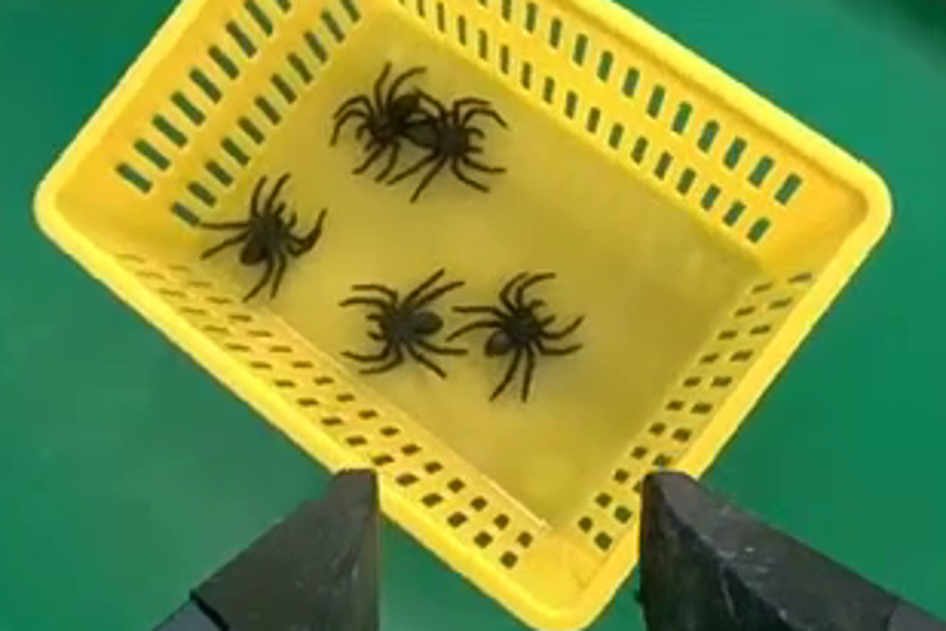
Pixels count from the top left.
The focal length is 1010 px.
### Find the true width of the yellow basket. (Unit: cm) No need to be exact. Answer in JSON.
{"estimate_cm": 15}

